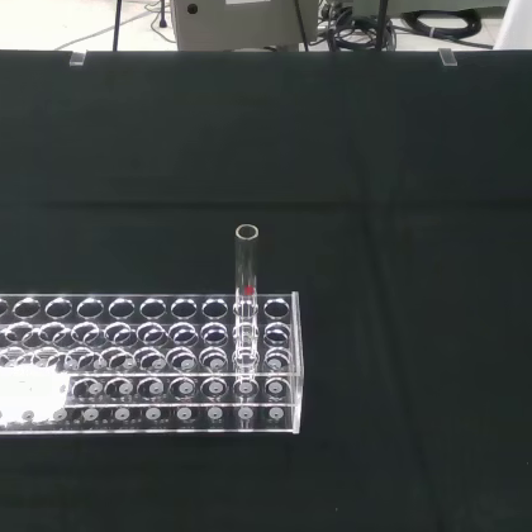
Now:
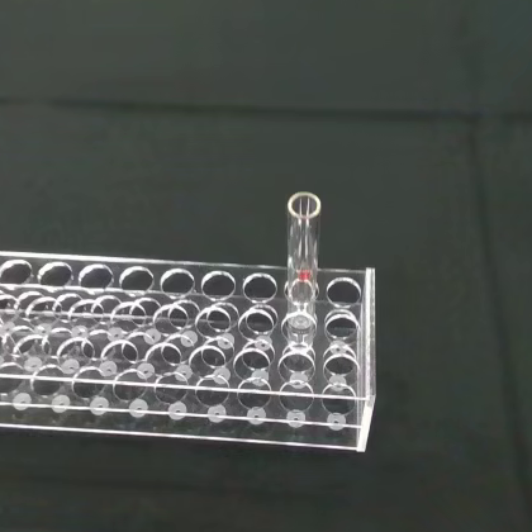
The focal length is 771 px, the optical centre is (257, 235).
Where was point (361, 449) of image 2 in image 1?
[296, 430]
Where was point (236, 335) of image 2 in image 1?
[198, 344]
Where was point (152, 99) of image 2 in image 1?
[118, 198]
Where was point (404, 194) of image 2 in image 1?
[318, 258]
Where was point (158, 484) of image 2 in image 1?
[141, 463]
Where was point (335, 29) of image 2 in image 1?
[257, 148]
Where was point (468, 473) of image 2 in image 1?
[376, 441]
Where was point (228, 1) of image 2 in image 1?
[173, 130]
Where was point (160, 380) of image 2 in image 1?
[140, 385]
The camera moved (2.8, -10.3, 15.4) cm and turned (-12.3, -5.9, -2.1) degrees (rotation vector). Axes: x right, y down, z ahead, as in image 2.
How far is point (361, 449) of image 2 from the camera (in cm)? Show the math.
Match in image 1: (296, 430)
Lens distortion: small
With the camera's turn undone = (296, 430) rotated by (12.3, 5.9, 2.1) degrees = (370, 264)
Shift in y = 264 - 449 = -185 px
Pixels from centre = 264 - 235 = 29 px
Depth = (focal length × move down - pixels from centre × move ahead) / shift = (771 × (-10.3) - 29 × 15.4) / (-185) = (-7941.3 - 446.6) / (-185) = -8387.9 / (-185) = 45.3 cm
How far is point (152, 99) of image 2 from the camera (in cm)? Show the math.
Match in image 1: (118, 198)
Lens distortion: small
With the camera's turn undone = (118, 198) rotated by (12.3, 5.9, 2.1) degrees = (200, 25)
Shift in y = 25 - 99 = -74 px
Pixels from centre = 25 - 235 = -210 px
Depth = (focal length × move down - pixels from centre × move ahead) / shift = (771 × (-10.3) - (-210) × 15.4) / (-74) = (-7941.3 - (-3234)) / (-74) = -4707.3 / (-74) = 63.6 cm
